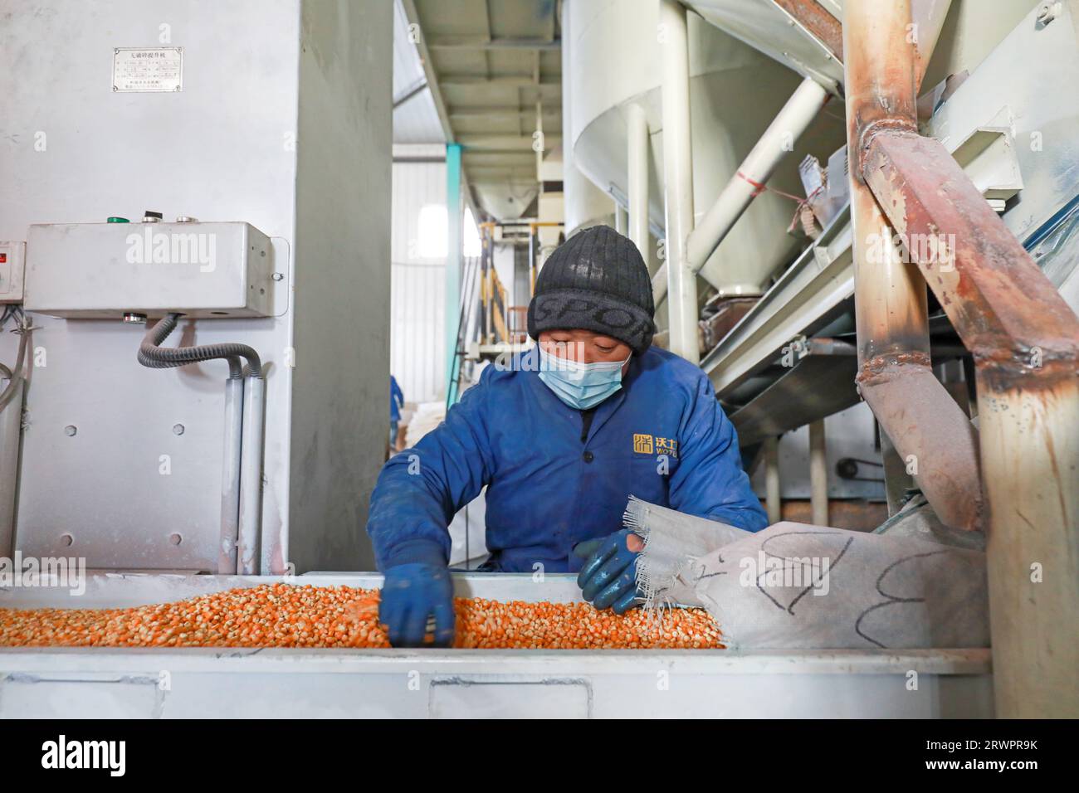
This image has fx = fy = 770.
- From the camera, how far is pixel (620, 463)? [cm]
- roughly 172 centimeters
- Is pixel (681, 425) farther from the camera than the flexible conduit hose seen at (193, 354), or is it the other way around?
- pixel (681, 425)
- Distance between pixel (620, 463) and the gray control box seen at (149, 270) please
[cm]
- roughly 106 centimeters
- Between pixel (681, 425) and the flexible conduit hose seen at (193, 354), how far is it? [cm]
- roughly 105 centimeters
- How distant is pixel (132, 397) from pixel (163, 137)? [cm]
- roughly 59 centimeters
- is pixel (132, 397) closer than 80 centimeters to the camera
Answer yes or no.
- no
